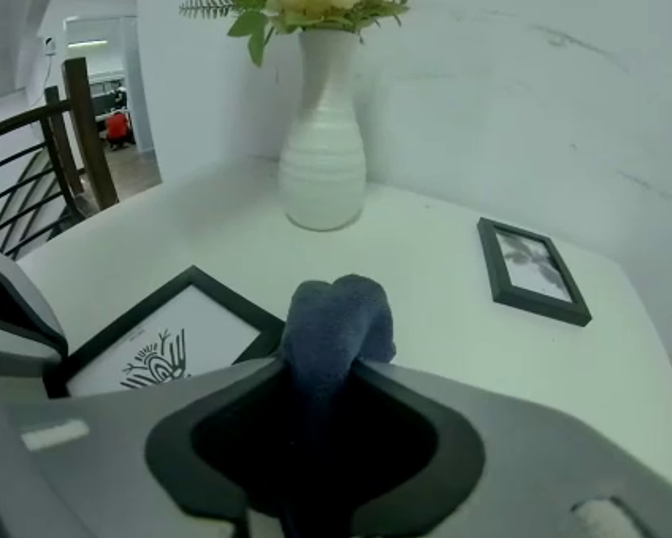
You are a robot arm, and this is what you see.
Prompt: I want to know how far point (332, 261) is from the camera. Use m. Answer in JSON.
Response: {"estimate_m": 0.236}

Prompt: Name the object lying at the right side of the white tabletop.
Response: It is a small picture frame with a black border.

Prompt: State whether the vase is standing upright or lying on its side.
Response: Standing upright.

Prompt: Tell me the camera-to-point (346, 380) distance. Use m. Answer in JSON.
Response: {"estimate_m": 0.097}

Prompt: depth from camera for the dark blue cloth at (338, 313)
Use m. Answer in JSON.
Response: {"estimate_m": 0.110}

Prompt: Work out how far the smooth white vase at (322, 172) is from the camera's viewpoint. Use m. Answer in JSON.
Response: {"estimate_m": 0.216}

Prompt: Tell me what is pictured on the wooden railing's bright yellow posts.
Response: The posts are dark brown, not yellow, and show no picture.

